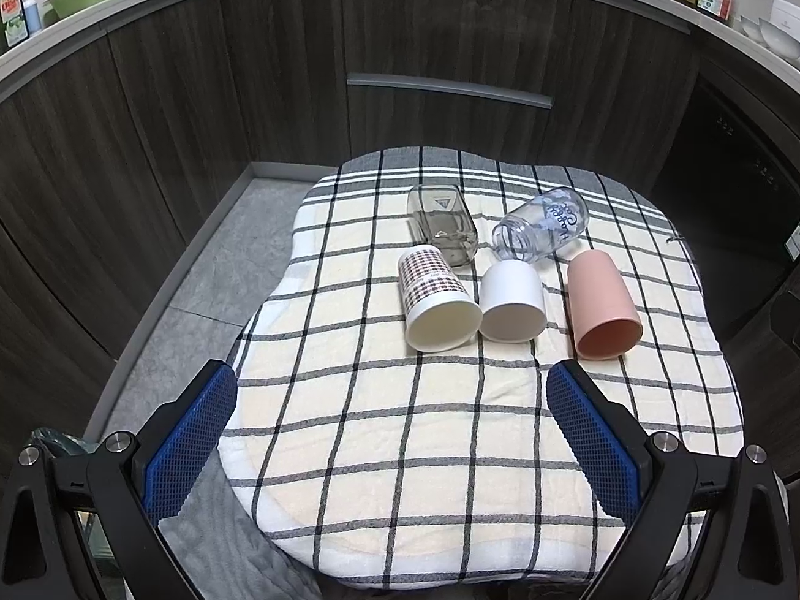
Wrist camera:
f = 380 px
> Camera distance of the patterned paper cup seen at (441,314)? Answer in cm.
It's about 33.0 cm away.
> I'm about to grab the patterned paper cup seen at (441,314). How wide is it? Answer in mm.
roughly 61 mm
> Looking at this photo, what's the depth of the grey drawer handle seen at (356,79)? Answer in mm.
Roughly 1007 mm.
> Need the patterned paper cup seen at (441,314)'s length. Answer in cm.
I'd put the patterned paper cup seen at (441,314) at 10.6 cm.
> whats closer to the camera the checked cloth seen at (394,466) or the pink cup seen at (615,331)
The checked cloth, by the look of it.
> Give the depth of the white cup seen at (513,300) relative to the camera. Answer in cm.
Close to 33.1 cm.
